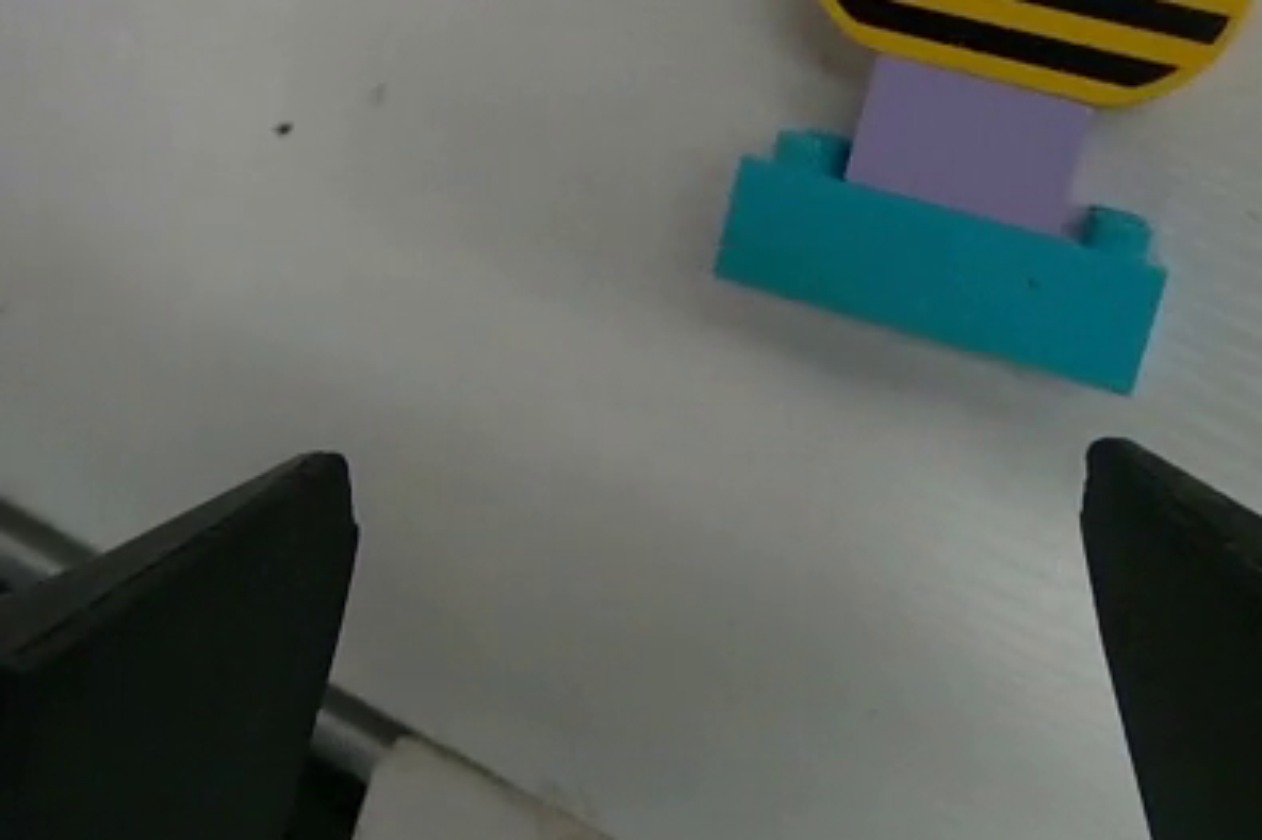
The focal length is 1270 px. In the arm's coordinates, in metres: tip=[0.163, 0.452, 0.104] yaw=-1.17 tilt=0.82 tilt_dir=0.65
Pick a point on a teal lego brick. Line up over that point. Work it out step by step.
Teal lego brick: pixel (870, 253)
Where the gripper would land: (841, 384)
Offset right in the image: about 0.011 m
Offset up in the image: about 0.024 m
Image right, in the arm's axes = (cos(yaw), sin(yaw)) = (cos(-1.17), sin(-1.17)) = (0.390, -0.921)
Image up, in the arm's axes = (-sin(yaw), cos(yaw)) = (0.921, 0.390)
Move = offset right * image right + offset up * image up = 0.011 * (0.390, -0.921) + 0.024 * (0.921, 0.390) = (0.026, -0.001) m
New position = tip + move = (0.163, 0.452) + (0.026, -0.001) = (0.189, 0.451) m
Distance to move = sqrt(0.026^2 + (-0.001)^2) = 0.026 m
Lined up to begin with (within 0.02 m)? 0.026 >= 0.02, so no
